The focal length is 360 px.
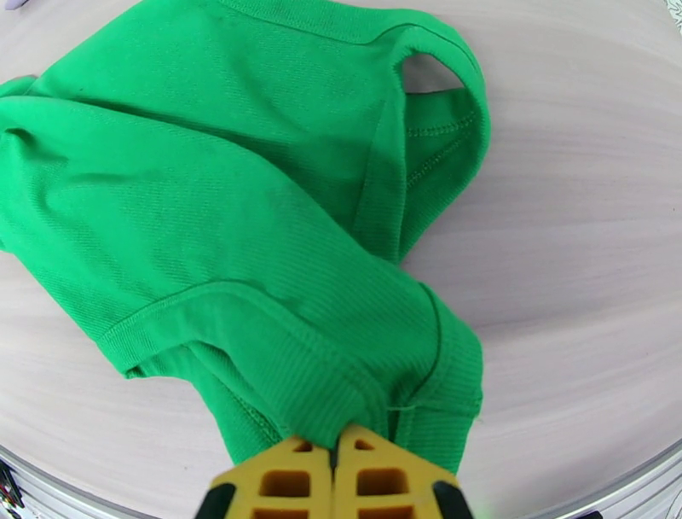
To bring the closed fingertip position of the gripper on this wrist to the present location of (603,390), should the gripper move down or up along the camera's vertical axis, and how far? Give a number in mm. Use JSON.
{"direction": "down", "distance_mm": 26}

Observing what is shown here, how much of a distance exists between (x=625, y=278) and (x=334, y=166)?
0.17 metres

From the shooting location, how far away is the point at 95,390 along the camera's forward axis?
0.593ft

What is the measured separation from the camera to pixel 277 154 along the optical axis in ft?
0.52

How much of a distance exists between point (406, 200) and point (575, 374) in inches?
5.27

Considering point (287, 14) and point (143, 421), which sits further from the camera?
point (143, 421)

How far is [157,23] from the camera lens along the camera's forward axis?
0.508 feet

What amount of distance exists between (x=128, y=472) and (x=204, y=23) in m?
0.29

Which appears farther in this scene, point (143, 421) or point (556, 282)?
point (143, 421)

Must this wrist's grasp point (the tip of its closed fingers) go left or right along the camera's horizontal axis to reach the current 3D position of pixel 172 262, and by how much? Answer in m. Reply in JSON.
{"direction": "left", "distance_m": 0.080}

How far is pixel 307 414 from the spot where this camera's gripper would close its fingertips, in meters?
0.02

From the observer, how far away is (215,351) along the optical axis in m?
0.15

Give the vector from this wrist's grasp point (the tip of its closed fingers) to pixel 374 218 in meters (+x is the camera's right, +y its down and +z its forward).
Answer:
(0.013, -0.068, 0.063)

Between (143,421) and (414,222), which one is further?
(143,421)

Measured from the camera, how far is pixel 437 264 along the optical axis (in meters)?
0.16

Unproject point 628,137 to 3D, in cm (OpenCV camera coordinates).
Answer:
(17.5, -7.5, 14.7)

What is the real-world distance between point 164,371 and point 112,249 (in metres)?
0.07

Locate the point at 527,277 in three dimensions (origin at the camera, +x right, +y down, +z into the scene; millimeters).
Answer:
(92, 7, 157)

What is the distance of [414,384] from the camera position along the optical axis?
0.10m

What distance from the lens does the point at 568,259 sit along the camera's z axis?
15.4 centimetres

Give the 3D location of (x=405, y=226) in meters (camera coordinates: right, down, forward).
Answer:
(0.029, -0.016, 0.156)

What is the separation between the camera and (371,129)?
15.3 cm

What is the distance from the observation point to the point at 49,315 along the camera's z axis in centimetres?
18.2

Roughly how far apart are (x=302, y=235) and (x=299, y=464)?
0.08 m

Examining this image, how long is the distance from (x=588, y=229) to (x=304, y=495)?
17.7cm
